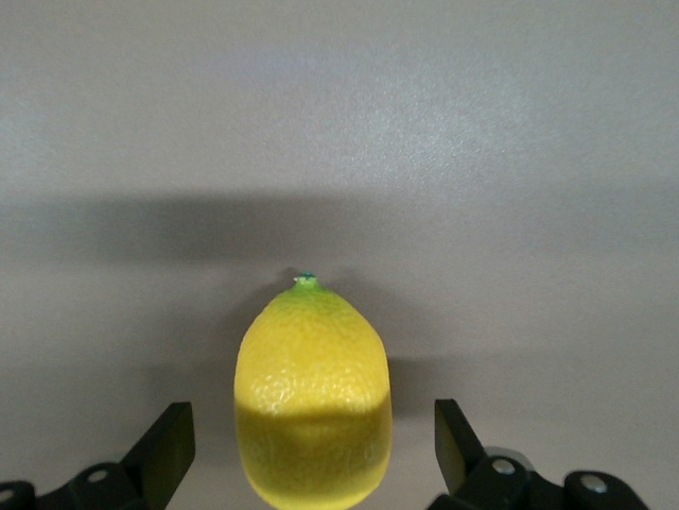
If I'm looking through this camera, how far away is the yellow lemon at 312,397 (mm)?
It's 127 mm away.
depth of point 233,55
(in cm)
Roughly 16 cm.
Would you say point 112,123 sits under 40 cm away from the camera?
Yes
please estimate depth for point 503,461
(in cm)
That's 11 cm.
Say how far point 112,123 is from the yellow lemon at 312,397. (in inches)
It comes to 5 in.
